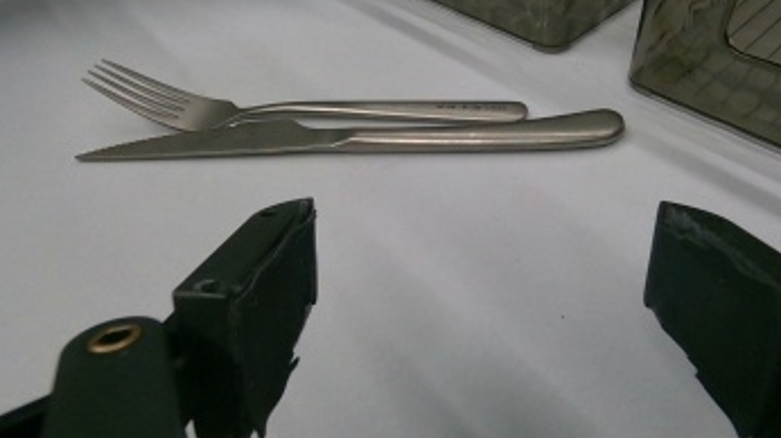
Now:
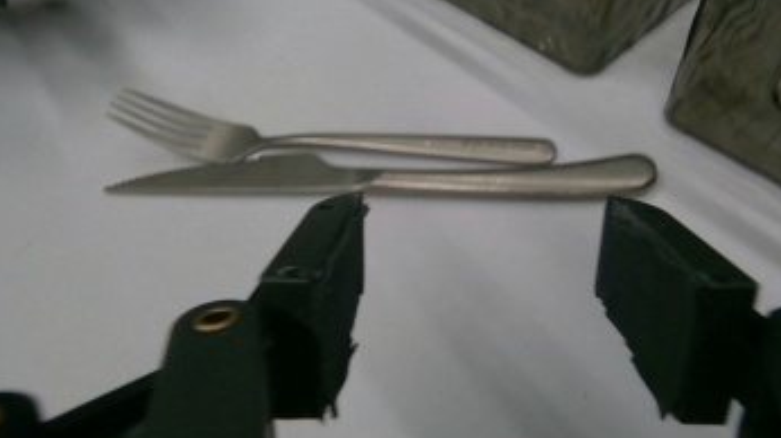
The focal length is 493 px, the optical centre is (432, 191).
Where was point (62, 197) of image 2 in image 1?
[30, 165]
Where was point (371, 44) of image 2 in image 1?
[350, 33]
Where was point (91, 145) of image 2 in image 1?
[66, 121]
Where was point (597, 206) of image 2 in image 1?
[567, 155]
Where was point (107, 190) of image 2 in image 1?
[78, 158]
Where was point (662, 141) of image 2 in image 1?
[627, 101]
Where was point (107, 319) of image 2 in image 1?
[68, 269]
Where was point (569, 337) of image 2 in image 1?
[544, 264]
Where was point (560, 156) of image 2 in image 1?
[531, 114]
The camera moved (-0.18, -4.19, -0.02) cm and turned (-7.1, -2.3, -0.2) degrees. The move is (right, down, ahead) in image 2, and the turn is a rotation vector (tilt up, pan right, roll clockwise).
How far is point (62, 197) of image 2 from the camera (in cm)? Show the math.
In image 1: (30, 165)
Lens distortion: small
With the camera's turn undone = (30, 165) rotated by (7.1, 2.3, 0.2) degrees = (57, 103)
Shift in y = 103 − 197 = -94 px
Pixels from centre = 103 − 191 = -88 px
Depth = (focal length × move down − pixels from centre × move ahead) ÷ shift = (493 × (-4.19) − (-88) × (-0.02)) ÷ (-94) = (-2065.67 − 1.76) ÷ (-94) = -2067.43 ÷ (-94) = 22.0 cm
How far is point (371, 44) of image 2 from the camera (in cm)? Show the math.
In image 1: (350, 33)
Lens distortion: small
With the camera's turn undone = (350, 33) rotated by (7.1, 2.3, 0.2) degrees = (367, -37)
Shift in y = -37 − 44 = -81 px
Pixels from centre = -37 − 191 = -228 px
Depth = (focal length × move down − pixels from centre × move ahead) ÷ shift = (493 × (-4.19) − (-228) × (-0.02)) ÷ (-81) = (-2065.67 − 4.56) ÷ (-81) = -2070.23 ÷ (-81) = 25.6 cm
